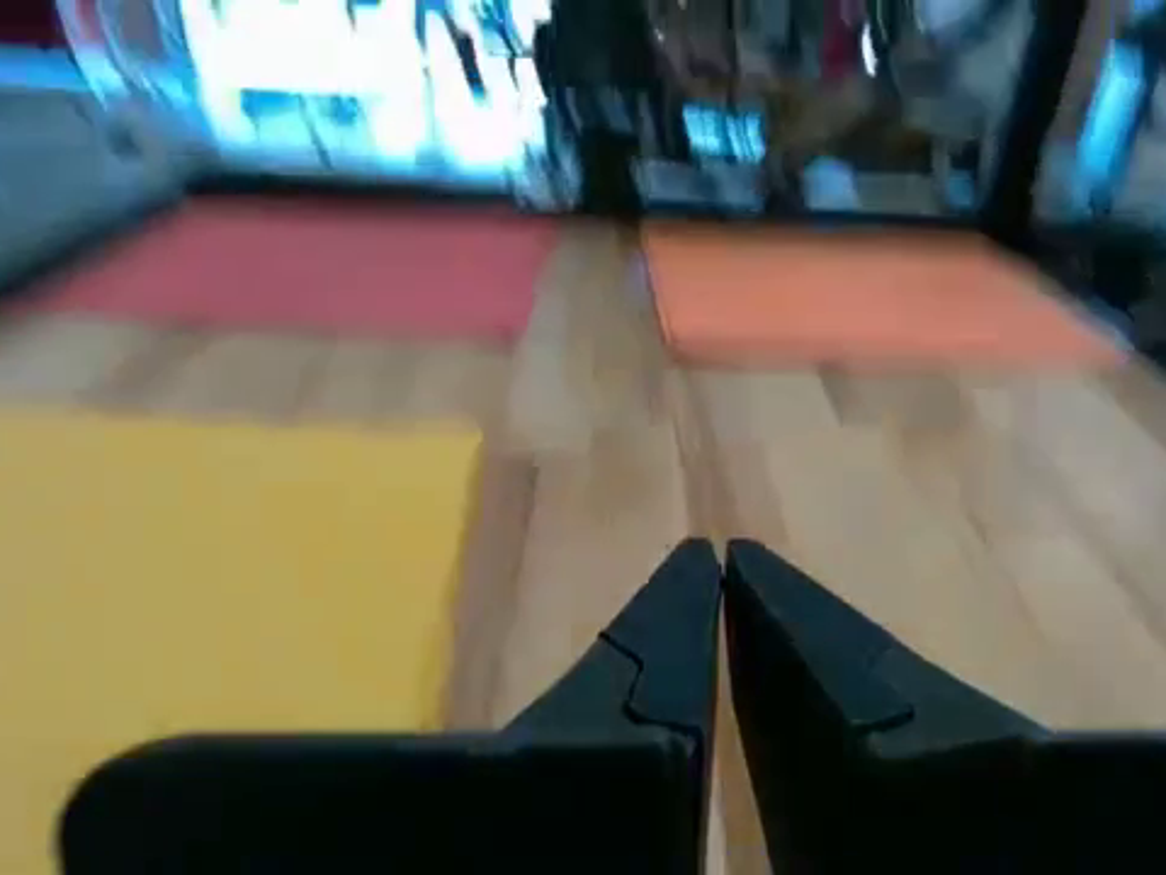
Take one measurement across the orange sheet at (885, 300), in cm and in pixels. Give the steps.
Real size ≈ 32.1 cm
Edge pixels: (657, 292), (1067, 307)
Size in the image = sqrt((1067 - 657)^2 + (307 - 292)^2) = 410 px
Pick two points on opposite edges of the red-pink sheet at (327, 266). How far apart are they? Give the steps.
Real size ≈ 32.2 cm
Edge pixels: (98, 255), (535, 277)
Size in the image = sqrt((535 - 98)^2 + (277 - 255)^2) = 438 px
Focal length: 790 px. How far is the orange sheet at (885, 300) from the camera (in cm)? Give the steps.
Depth = focal length * real size / size in the image = 790 * 32.1 / 410 = 61.9 cm
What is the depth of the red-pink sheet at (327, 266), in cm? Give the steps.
Depth = focal length * real size / size in the image = 790 * 32.2 / 438 = 58.1 cm
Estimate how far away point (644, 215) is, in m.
0.742
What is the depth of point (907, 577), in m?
0.333
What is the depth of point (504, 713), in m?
0.260
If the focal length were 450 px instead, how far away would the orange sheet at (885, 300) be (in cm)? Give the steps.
Depth = focal length * real size / size in the image = 450 * 32.1 / 410 = 35.2 cm
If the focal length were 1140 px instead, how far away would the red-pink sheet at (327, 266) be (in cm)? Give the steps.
Depth = focal length * real size / size in the image = 1140 * 32.2 / 438 = 83.8 cm
